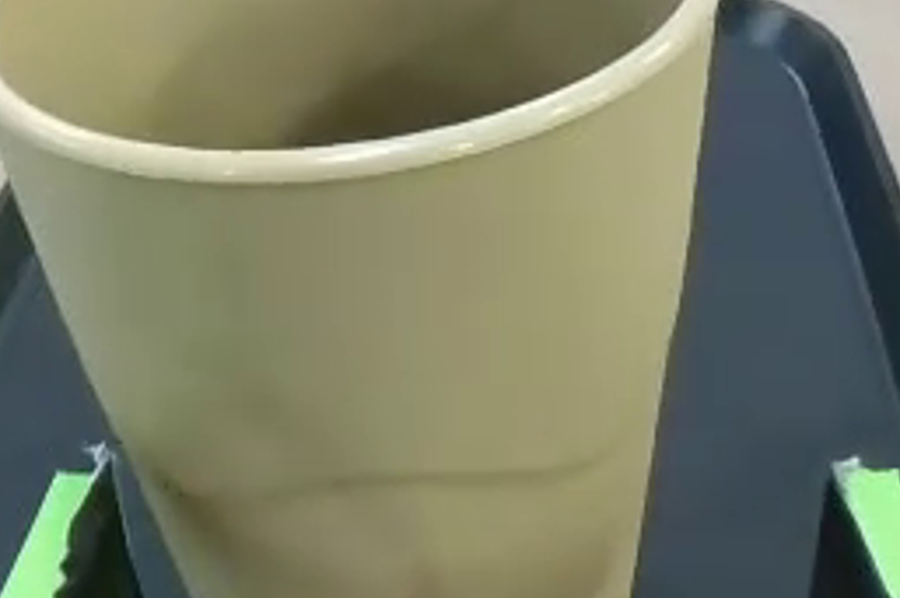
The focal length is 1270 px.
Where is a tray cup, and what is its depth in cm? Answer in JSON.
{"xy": [348, 106], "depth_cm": 19.7}
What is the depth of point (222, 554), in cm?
15.4
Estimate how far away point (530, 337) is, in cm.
12.6
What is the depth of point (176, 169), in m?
0.110
